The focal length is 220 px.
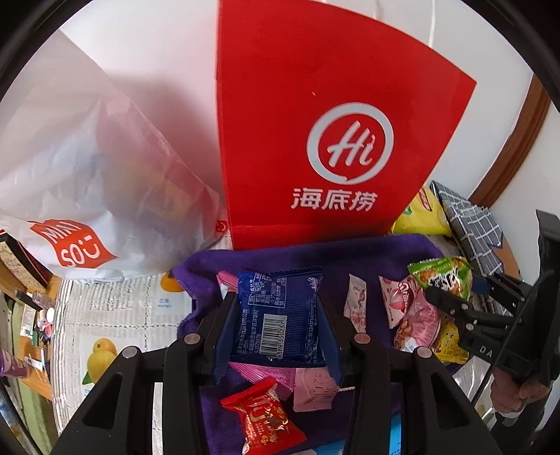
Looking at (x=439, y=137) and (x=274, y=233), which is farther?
(x=274, y=233)

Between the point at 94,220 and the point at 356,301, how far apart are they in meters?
0.255

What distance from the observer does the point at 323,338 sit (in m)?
0.094

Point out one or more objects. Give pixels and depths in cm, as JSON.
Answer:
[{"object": "blue packet", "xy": [280, 315], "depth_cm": 10.9}, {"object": "red paper bag", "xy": [315, 88], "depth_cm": 12.0}]

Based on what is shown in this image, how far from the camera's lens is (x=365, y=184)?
202 millimetres

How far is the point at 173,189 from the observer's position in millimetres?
185

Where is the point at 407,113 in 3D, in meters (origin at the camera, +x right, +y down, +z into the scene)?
(0.113, -0.112, 0.134)

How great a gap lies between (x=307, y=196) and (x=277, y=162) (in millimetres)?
52

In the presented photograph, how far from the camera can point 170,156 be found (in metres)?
0.185

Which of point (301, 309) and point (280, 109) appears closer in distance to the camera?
point (301, 309)

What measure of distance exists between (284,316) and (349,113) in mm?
151

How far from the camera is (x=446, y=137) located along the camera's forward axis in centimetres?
14.8

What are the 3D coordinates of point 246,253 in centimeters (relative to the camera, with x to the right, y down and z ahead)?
(-3.1, 1.1, 23.0)

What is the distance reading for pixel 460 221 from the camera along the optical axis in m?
0.287

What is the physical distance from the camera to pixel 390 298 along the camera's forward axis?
231 millimetres

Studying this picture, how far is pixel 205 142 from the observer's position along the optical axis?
9.26 inches

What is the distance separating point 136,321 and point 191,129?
0.771ft

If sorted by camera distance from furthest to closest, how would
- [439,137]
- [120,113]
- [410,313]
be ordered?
1. [410,313]
2. [439,137]
3. [120,113]
